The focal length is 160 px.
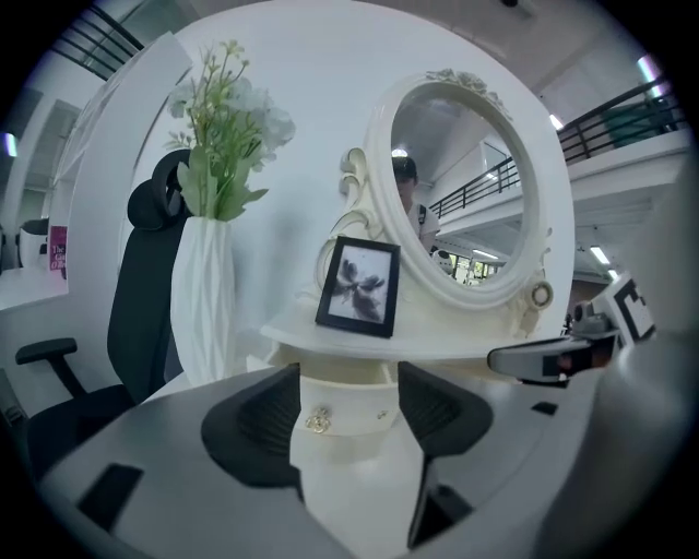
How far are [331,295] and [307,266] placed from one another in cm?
12.5

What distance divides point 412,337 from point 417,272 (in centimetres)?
12.4

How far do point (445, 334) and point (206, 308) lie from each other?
0.382m

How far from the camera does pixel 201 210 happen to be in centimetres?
12.0

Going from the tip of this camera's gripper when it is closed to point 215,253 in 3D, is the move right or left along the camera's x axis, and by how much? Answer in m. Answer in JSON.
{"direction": "left", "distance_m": 0.138}

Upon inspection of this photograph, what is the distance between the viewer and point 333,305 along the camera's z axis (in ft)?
0.797

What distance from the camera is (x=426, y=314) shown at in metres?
0.322

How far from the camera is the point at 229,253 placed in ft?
0.512

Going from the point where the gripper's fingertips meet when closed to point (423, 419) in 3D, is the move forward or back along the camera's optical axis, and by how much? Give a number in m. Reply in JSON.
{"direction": "back", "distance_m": 0.049}

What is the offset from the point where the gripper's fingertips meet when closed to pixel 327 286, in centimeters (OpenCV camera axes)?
(-4.2, -4.4, 14.4)

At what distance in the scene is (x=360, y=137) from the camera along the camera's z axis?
1.008 ft

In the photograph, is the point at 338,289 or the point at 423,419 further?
the point at 338,289

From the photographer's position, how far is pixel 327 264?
0.300m

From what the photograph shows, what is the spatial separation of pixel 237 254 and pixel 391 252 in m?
0.342

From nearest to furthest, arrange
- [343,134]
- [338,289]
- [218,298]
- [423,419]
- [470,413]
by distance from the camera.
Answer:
1. [470,413]
2. [423,419]
3. [218,298]
4. [338,289]
5. [343,134]

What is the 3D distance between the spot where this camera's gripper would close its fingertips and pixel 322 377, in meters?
0.130

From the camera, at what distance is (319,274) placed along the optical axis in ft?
1.006

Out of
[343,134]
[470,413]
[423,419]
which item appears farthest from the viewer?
[343,134]

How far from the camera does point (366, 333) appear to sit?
227 mm

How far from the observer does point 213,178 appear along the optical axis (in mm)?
111

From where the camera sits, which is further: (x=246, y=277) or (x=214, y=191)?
(x=246, y=277)

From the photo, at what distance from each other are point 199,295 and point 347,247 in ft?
0.727

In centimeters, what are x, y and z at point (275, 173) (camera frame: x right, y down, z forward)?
(-17.1, -25.2, 32.7)

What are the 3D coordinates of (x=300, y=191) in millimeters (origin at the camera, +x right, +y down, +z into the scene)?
(-107, -198, 333)

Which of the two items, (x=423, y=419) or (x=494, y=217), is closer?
(x=423, y=419)

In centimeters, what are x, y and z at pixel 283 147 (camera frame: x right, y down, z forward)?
(-15.9, -32.2, 32.0)

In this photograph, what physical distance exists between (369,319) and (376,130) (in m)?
0.370
